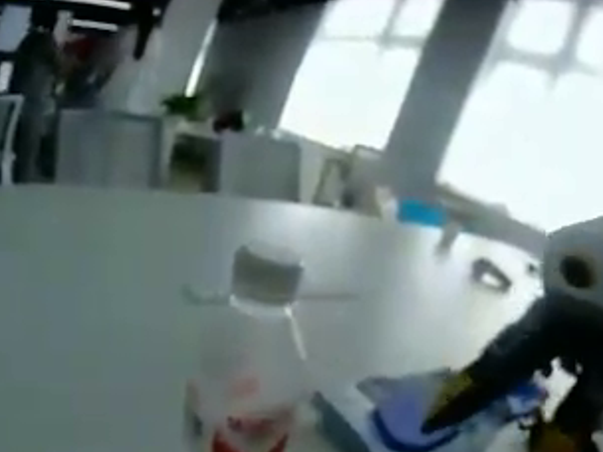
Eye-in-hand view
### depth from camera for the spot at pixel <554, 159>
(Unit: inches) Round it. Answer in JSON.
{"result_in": 93}

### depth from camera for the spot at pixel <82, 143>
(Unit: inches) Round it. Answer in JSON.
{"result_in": 51}

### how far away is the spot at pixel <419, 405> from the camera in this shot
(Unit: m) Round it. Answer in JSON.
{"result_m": 0.38}

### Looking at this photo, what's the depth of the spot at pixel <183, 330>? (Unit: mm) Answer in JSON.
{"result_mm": 442}

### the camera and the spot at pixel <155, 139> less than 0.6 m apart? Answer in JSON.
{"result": false}

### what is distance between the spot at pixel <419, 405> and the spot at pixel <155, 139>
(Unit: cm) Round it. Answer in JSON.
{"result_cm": 141}

